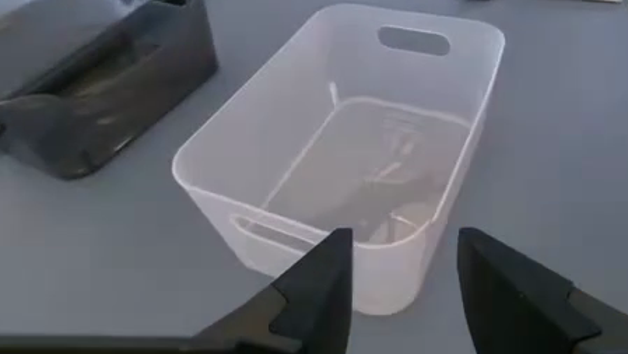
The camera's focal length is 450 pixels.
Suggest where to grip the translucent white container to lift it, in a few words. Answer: By the rim or handle slots
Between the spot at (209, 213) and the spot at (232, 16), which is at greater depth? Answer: spot at (232, 16)
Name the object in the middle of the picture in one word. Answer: Bin
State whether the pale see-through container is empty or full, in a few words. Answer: It looks empty
